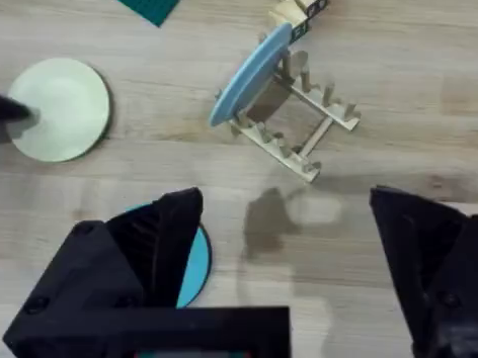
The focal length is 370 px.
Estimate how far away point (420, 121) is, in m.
0.388
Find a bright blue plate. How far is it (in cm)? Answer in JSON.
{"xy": [195, 266], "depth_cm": 37.2}
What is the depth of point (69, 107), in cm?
40.4
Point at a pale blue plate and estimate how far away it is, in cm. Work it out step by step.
Pixel: (250, 72)
Edge pixels: (212, 126), (290, 29)
Span in the image = √((290 - 212)² + (126 - 29)²) = 124 px
Real span ≈ 10.3 cm
Depth = focal length × real span / span in the image = 370 × 10.3 / 124 = 30.7 cm
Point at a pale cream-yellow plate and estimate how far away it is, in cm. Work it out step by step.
Pixel: (60, 108)
Edge pixels: (58, 58), (61, 161)
Span in the image = √((61 - 58)² + (161 - 58)²) = 103 px
Real span ≈ 11.7 cm
Depth = focal length × real span / span in the image = 370 × 11.7 / 103 = 42.0 cm
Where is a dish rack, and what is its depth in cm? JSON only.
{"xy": [300, 121], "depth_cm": 39.2}
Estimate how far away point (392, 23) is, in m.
0.402
